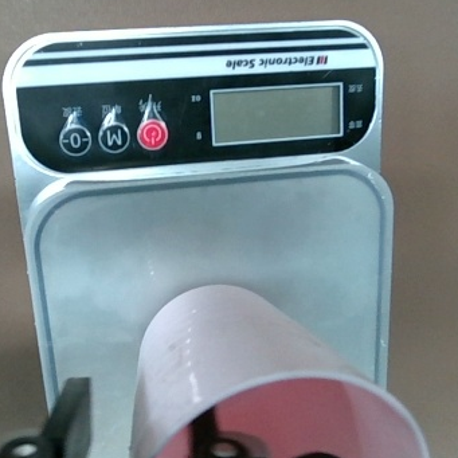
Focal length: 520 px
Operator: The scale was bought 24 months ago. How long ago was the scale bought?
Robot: 24 months ago
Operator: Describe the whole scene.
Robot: A silver electronic scale with a black control panel lies on a plain brown surface, appearing upside down to the camera. A pale pink, hollow cup-like object is in front of it, with its open end towards the camera. Dark gripper parts show at the bottom edge.
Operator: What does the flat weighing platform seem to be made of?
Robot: It seems to be made of metal.
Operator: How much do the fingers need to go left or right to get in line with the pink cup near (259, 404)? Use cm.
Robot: right 4.3 centimetres
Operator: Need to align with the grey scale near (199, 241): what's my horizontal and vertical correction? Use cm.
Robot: right 2.1 centimetres, up 4.9 centimetres
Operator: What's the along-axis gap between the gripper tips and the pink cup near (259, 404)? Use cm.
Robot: 2.3 centimetres
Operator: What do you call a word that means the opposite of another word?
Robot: An antonym
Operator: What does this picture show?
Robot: It shows a pink cup-like object and an electronic scale, seen from close to a robot gripper.
